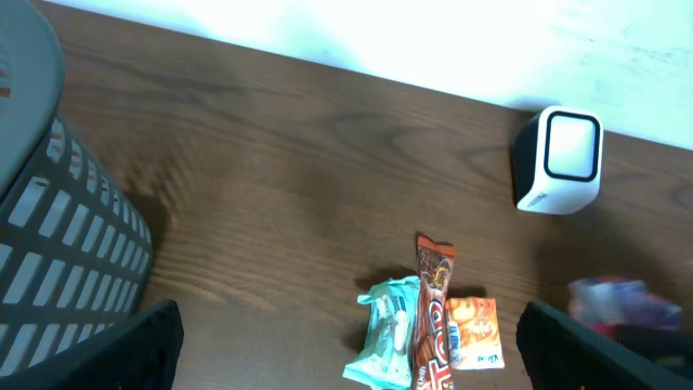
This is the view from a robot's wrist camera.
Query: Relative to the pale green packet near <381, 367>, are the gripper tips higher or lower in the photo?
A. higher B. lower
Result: A
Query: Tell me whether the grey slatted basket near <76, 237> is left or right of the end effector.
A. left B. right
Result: A
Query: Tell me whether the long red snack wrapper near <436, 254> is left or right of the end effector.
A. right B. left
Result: A
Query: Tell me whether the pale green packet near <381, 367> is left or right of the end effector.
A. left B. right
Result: B
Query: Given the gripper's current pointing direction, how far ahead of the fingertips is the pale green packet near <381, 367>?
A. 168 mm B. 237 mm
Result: A
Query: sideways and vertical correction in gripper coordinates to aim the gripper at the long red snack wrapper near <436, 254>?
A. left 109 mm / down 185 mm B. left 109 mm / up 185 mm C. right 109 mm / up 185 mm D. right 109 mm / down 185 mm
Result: D
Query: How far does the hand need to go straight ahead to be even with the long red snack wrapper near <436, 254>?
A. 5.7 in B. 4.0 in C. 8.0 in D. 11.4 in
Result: D
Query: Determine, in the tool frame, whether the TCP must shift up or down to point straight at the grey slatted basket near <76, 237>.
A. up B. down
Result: B
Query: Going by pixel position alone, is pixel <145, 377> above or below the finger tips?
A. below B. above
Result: A
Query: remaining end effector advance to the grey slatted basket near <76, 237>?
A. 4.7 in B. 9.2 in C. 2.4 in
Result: A
